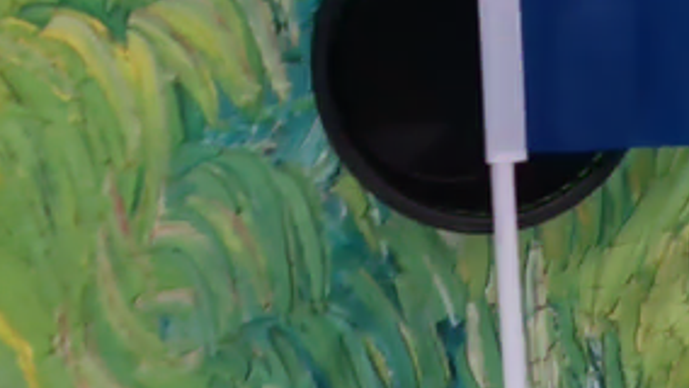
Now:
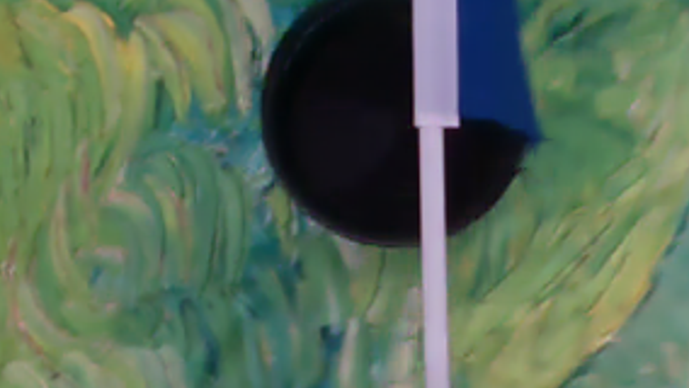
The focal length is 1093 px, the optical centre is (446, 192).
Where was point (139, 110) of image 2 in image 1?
[162, 123]
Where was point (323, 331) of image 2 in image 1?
[440, 325]
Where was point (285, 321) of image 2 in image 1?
[393, 325]
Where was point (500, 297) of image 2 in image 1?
[633, 234]
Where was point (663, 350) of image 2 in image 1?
out of view
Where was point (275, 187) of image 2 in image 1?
[341, 174]
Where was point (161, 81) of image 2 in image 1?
[178, 82]
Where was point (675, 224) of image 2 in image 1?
out of view
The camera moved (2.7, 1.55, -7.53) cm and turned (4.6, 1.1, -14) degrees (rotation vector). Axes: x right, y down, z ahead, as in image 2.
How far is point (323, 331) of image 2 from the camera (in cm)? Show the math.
Same point in image 1: (440, 325)
Lens distortion: small
Without the rotation = (440, 325) rotated by (-4.6, -1.1, 14) degrees = (376, 406)
Shift in y = 406 - 331 = 75 px
Pixels from centre = 406 - 192 = 214 px
Depth = (focal length · move down - pixels from centre · move ahead) / shift = (1093 · 1.55 - 214 · (-7.53)) / 75 = (1694.15 - (-1611.42)) / 75 = 3305.57 / 75 = 44.1 cm
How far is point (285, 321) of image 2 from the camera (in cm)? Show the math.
Same point in image 1: (393, 325)
Lens distortion: small
Without the rotation = (393, 325) rotated by (-4.6, -1.1, 14) degrees = (330, 395)
Shift in y = 395 - 321 = 74 px
Pixels from centre = 395 - 192 = 203 px
Depth = (focal length · move down - pixels from centre · move ahead) / shift = (1093 · 1.55 - 203 · (-7.53)) / 74 = (1694.15 - (-1528.59)) / 74 = 3222.74 / 74 = 43.6 cm
